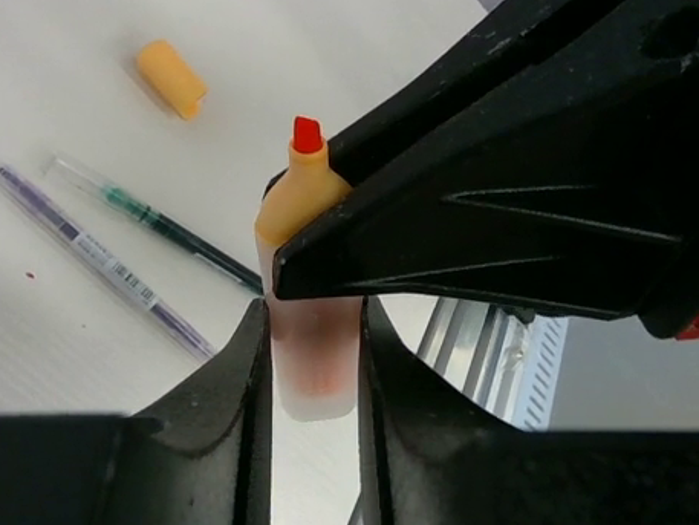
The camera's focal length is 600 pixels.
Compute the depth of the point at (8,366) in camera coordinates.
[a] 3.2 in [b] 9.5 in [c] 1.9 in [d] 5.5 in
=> b
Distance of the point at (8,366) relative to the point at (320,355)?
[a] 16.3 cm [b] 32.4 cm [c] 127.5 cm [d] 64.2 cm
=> a
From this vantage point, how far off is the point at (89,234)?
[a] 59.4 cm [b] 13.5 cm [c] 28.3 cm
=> c
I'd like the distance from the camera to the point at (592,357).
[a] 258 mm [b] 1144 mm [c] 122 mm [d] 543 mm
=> d
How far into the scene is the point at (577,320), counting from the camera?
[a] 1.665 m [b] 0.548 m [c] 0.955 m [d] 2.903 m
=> b
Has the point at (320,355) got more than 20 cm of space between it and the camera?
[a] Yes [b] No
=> b
